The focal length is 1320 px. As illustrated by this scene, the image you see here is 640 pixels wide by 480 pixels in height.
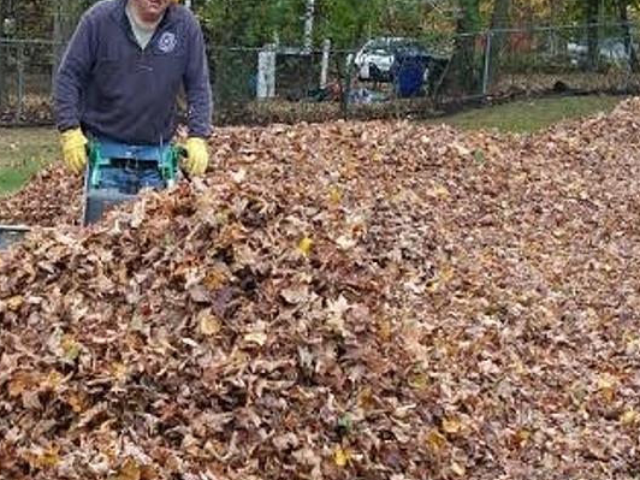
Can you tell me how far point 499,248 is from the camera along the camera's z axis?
8783 millimetres

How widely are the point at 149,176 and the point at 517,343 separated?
1.99 meters

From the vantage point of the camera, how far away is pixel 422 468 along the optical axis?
15.6ft

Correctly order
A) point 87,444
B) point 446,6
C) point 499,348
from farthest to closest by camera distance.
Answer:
point 446,6 > point 499,348 > point 87,444

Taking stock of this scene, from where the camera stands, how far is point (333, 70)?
18.4 m

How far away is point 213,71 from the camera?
1792 centimetres

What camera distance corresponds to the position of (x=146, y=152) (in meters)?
6.14

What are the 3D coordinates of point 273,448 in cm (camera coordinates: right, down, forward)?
(-16, 72, 457)

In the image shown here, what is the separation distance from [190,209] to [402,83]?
14.4m

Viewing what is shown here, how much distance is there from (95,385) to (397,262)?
3037 millimetres

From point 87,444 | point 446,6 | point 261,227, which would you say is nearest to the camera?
point 87,444

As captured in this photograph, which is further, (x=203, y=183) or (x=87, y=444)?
(x=203, y=183)

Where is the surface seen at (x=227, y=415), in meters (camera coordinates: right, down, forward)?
(-0.32, 0.62, 4.65)

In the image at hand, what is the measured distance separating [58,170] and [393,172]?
8.77ft

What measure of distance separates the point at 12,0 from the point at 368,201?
1027 cm

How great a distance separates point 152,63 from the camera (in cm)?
601

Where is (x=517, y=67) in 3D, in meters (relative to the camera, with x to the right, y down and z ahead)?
(3.13, -2.72, 21.05)

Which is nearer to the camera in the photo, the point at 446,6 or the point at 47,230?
the point at 47,230

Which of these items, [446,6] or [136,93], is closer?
[136,93]

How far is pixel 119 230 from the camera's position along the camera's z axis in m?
5.37

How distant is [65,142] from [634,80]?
1733 centimetres

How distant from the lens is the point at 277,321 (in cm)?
498

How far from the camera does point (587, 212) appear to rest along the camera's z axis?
33.5ft
